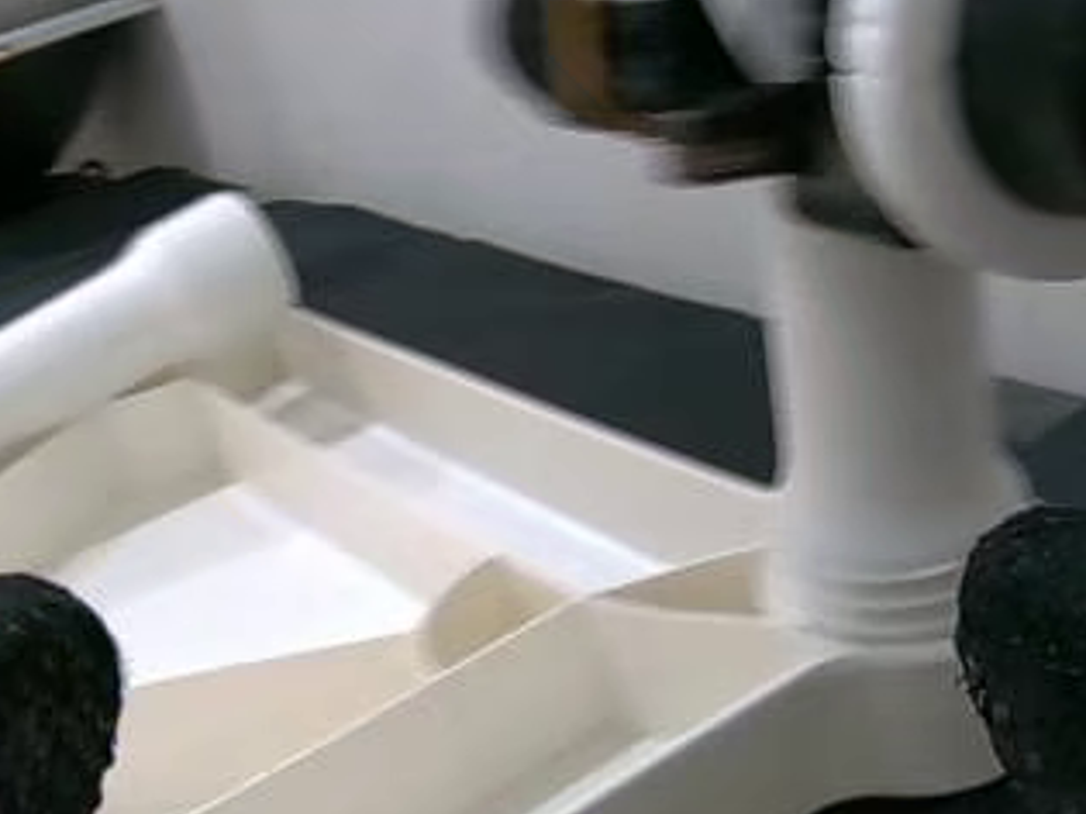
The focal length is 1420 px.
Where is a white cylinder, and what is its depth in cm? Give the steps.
Pixel: (901, 477)
Opposite edges: (778, 431), (999, 429)
Apparent size = sqrt((999 - 778)^2 + (431 - 429)^2) = 221 px
Real size ≈ 4.0 cm
Depth = focal length * real size / apparent size = 1420 * 4.0 / 221 = 25.7 cm
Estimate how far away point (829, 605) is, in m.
0.262
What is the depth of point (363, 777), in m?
0.261
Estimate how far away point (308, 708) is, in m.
0.298
